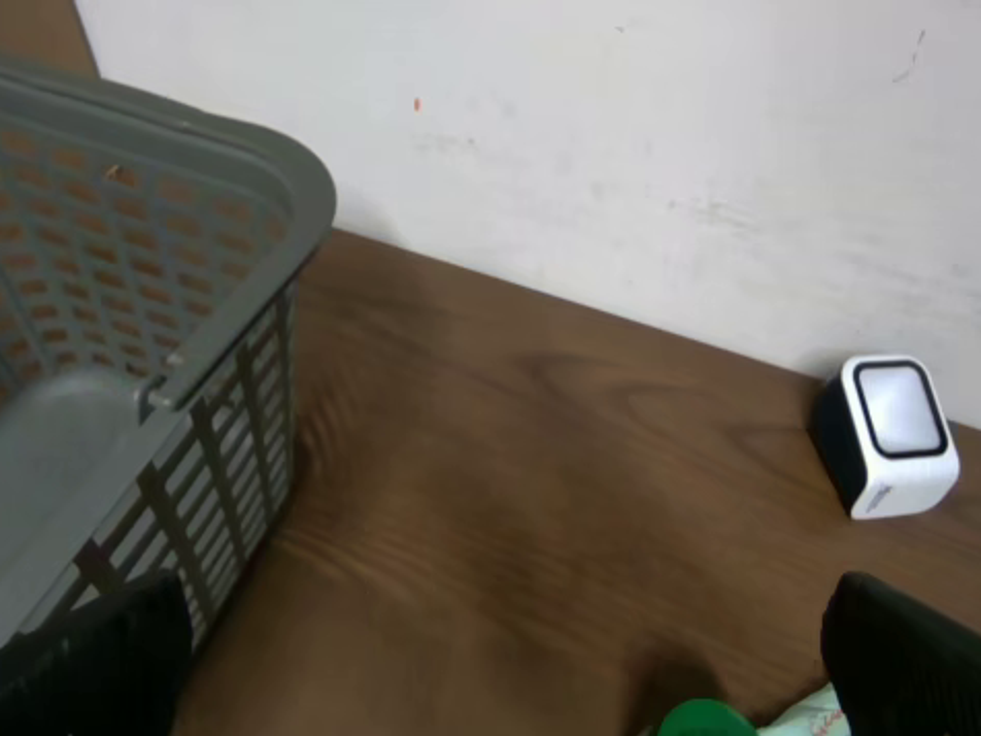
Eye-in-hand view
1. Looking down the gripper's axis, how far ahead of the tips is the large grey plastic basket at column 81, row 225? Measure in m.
0.346 metres.
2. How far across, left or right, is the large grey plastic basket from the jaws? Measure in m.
0.267 metres to the left.
